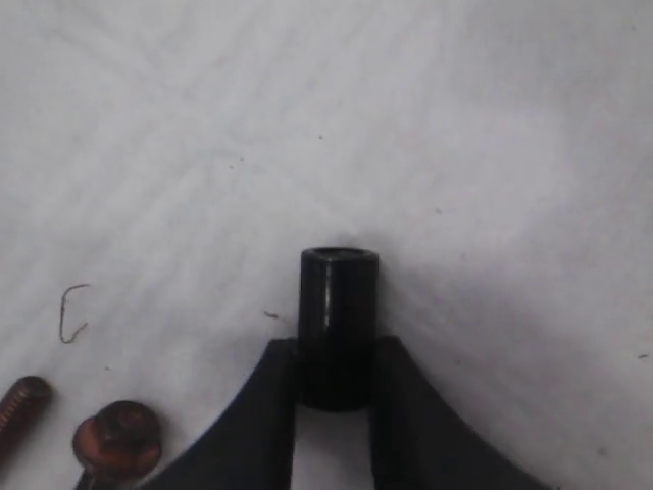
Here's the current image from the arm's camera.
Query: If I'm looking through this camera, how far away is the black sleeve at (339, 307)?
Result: 10.4 cm.
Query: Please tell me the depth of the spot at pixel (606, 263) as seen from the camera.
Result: 11.0 cm.
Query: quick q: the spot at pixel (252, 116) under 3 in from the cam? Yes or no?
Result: No.
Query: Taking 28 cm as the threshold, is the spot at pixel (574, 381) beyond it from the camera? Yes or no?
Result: No.
